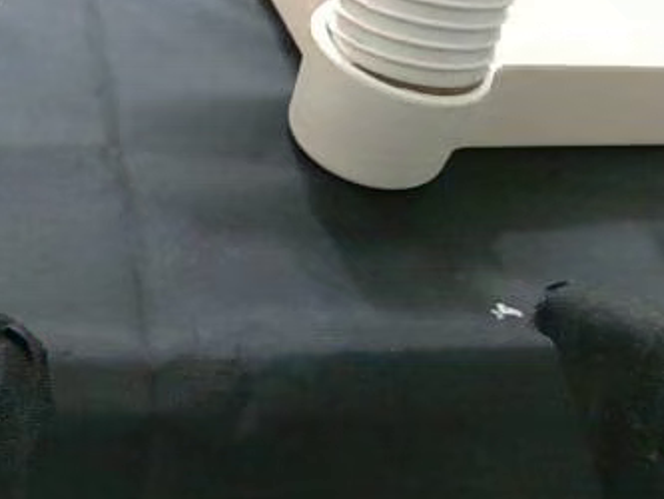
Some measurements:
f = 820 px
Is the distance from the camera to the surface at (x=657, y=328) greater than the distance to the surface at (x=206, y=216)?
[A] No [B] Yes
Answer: A
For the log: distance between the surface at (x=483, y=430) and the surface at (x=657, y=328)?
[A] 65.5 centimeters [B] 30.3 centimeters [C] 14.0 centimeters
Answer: C
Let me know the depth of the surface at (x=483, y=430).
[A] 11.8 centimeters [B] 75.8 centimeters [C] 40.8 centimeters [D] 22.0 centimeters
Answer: D
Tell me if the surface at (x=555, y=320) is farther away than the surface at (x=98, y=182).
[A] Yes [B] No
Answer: B
